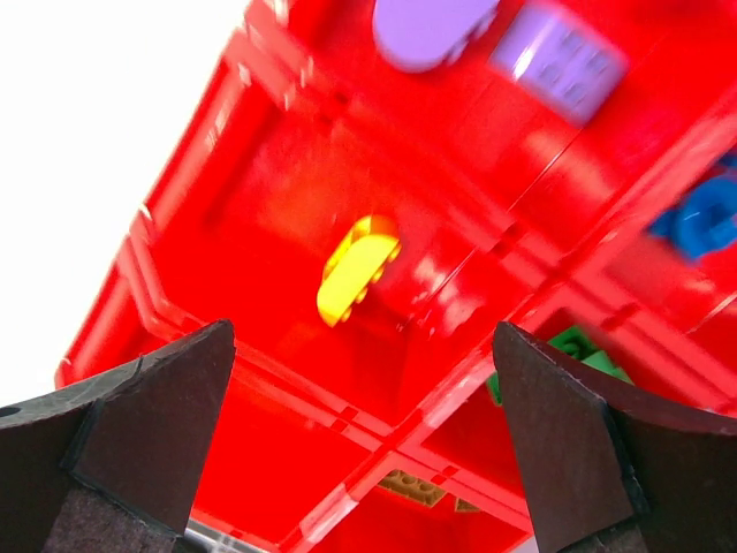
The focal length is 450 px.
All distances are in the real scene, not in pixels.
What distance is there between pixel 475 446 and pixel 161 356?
19.8 cm

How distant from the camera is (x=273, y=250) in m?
0.272

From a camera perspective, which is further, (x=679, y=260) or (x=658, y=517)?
(x=679, y=260)

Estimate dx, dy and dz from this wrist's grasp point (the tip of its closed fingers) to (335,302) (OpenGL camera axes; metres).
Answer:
(-0.018, 0.003, -0.101)

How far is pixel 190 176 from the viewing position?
21.3 cm

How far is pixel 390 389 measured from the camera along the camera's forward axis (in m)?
0.253

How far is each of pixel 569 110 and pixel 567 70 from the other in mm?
18

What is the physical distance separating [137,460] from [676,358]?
0.733ft

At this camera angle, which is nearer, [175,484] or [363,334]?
[175,484]

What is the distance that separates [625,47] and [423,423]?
0.680 feet

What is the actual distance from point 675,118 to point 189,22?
227 mm

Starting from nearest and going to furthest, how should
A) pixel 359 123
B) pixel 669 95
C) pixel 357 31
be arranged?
pixel 359 123 → pixel 669 95 → pixel 357 31

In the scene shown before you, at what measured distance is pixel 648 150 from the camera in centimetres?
18.5

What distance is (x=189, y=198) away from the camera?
21.9cm

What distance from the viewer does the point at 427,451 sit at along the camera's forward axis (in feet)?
0.759

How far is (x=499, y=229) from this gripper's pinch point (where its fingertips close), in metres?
0.076

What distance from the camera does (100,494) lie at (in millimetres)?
79

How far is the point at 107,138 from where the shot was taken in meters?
0.247

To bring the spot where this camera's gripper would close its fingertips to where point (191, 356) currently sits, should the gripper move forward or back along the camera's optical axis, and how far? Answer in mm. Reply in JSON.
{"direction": "back", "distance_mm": 33}

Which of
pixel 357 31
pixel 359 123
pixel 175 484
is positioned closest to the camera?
pixel 175 484

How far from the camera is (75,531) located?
75 mm

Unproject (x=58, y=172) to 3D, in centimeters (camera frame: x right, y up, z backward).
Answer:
(-18.2, 5.8, -25.5)

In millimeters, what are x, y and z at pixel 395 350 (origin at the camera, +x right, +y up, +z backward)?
(11, -48, -282)

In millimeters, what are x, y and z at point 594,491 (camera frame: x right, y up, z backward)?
(38, -38, -79)

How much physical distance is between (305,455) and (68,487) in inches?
10.40

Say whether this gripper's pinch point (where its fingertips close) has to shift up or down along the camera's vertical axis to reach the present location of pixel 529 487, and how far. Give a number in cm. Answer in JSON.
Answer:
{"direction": "down", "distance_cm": 3.5}
